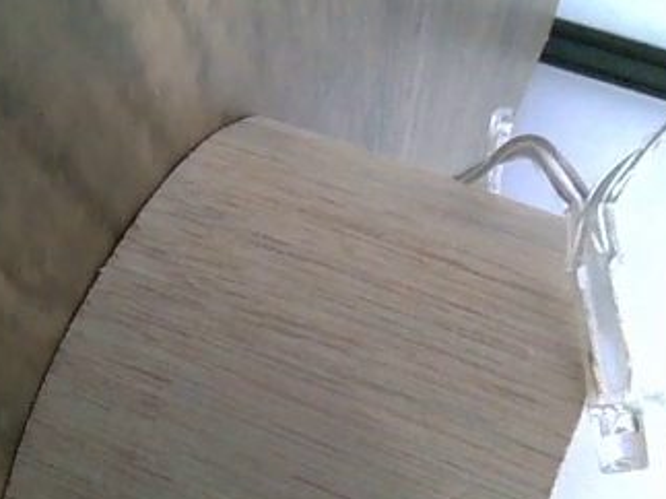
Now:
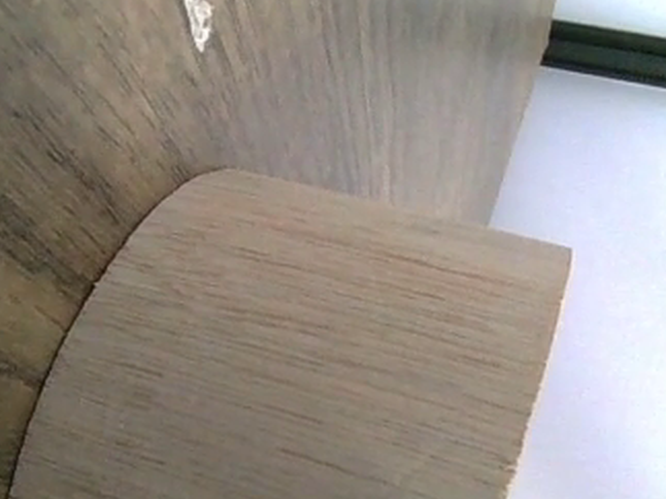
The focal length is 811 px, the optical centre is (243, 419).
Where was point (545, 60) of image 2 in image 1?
[543, 56]
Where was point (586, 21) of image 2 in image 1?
[588, 21]
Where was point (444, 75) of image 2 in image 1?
[464, 48]
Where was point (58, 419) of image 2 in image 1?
moved
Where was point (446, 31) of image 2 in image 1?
[473, 3]
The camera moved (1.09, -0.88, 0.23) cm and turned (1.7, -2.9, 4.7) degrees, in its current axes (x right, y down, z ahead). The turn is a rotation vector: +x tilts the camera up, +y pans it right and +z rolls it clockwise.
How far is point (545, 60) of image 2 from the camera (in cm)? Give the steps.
In image 1: (543, 56)
Lens distortion: small
Corrected for the turn = (543, 56) rotated by (-1.7, 2.9, -4.7) degrees = (556, 53)
Parallax in x = 556 - 545 = 11 px
Pixels from centre = 556 - 243 = 313 px
Depth = (focal length · move right - pixels from centre · move ahead) / parallax = (811 · 1.09 - 313 · 0.23) / 11 = (883.99 - 71.99) / 11 = 812 / 11 = 73.8 cm
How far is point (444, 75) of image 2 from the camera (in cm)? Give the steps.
In image 1: (464, 48)
Lens distortion: small
Corrected for the turn = (464, 48) rotated by (-1.7, 2.9, -4.7) degrees = (475, 53)
Parallax in x = 475 - 444 = 31 px
Pixels from centre = 475 - 243 = 232 px
Depth = (focal length · move right - pixels from centre · move ahead) / parallax = (811 · 1.09 - 232 · 0.23) / 31 = (883.99 - 53.36) / 31 = 830.63 / 31 = 26.8 cm
